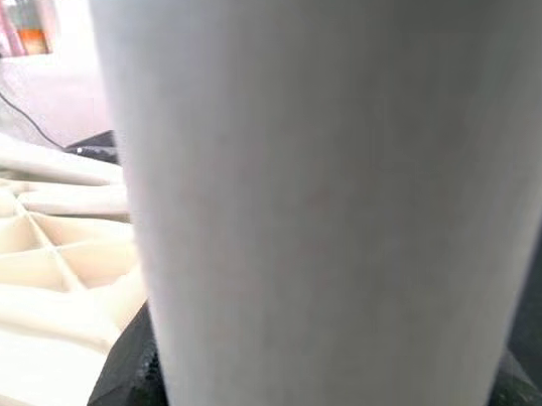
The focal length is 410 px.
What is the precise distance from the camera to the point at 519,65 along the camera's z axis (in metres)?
0.04

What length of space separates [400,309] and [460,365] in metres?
0.01

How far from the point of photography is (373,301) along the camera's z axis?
5.1cm

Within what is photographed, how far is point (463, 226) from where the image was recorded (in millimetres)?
48

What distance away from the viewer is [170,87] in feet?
0.15

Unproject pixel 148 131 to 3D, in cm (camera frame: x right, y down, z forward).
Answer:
(-1.5, -0.9, 4.9)

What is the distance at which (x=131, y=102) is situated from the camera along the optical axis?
4.9cm

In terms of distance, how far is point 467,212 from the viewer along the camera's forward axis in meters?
0.05

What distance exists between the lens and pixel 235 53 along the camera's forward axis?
0.139ft

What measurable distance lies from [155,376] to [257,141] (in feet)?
0.14

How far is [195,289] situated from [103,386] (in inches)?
0.90

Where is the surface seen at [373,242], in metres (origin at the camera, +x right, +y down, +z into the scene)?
(0.012, 0.005, 0.048)

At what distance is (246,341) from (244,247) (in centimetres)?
1.4

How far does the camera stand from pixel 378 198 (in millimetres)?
46

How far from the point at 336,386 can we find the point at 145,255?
0.03 m

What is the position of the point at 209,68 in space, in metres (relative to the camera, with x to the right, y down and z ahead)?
(-0.007, -0.014, 0.043)

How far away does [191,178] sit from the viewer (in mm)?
49

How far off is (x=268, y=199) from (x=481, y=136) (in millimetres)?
24
